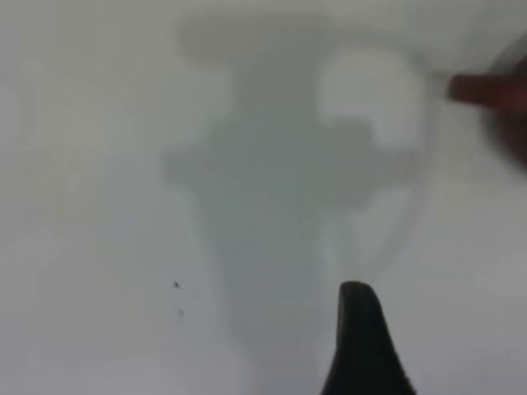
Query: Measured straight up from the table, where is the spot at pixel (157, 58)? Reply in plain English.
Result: Its height is 0 mm.
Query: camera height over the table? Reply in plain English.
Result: It's 320 mm up.
